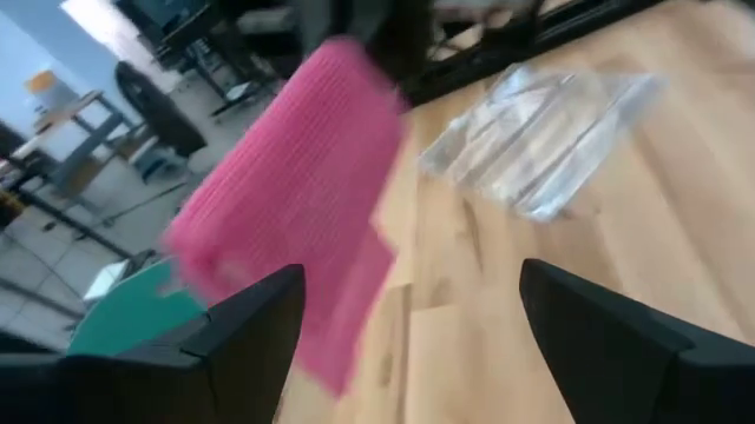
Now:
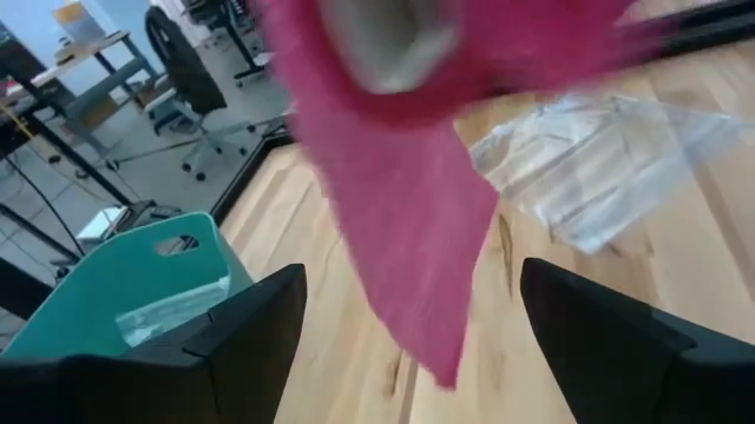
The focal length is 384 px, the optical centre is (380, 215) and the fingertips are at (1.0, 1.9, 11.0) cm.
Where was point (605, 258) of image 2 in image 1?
[560, 224]
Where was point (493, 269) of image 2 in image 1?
[462, 250]
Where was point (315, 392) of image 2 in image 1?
[320, 396]
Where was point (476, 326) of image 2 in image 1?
[455, 307]
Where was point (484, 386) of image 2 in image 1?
[467, 364]
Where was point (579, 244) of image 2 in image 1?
[536, 215]
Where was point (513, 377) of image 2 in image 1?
[492, 349]
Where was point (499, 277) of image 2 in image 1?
[470, 259]
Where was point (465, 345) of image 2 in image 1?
[447, 328]
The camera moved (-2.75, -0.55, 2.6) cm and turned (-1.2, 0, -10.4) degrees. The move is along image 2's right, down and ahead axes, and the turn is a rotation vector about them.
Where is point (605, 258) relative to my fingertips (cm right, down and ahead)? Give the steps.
Match in image 1: (560, 224)
Lens distortion: small
Corrected for the turn = (560, 224) rotated by (1.2, 0, 10.4) degrees = (556, 248)
Parallax in x = 556 - 605 = -49 px
Pixels from centre = 556 - 380 = 176 px
Depth = (focal length * move right - pixels from centre * move ahead) / parallax = (384 * (-2.75) - 176 * 2.6) / (-49) = (-1056 - 457.6) / (-49) = -1513.6 / (-49) = 30.9 cm
Right of the camera ≈ 18.3 cm
Down from the camera ≈ 3.5 cm
From the fingertips = (right, down, depth) - fingertips = (18.3, 3.5, 30.9) - (1.0, 1.9, 11.0) = (17.3, 1.6, 19.9) cm
Between the fingers? no
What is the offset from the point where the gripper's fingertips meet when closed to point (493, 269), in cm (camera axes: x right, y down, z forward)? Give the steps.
Match in image 1: (462, 250)
Lens distortion: small
Corrected for the turn = (462, 250) rotated by (1.2, 0, 10.4) degrees = (455, 256)
Parallax in x = 455 - 493 = -38 px
Pixels from centre = 455 - 380 = 75 px
Depth = (focal length * move right - pixels from centre * move ahead) / parallax = (384 * (-2.75) - 75 * 2.6) / (-38) = (-1056 - 195) / (-38) = -1251 / (-38) = 32.9 cm
Right of the camera = (x - centre x) * depth / focal length = (493 - 380) * 32.9 / 384 = 9.7 cm
Down from the camera = (y - centre y) * depth / focal length = (269 - 215) * 32.9 / 384 = 4.6 cm
From the fingertips = (right, down, depth) - fingertips = (9.7, 4.6, 32.9) - (1.0, 1.9, 11.0) = (8.7, 2.7, 21.9) cm
Between the fingers? no
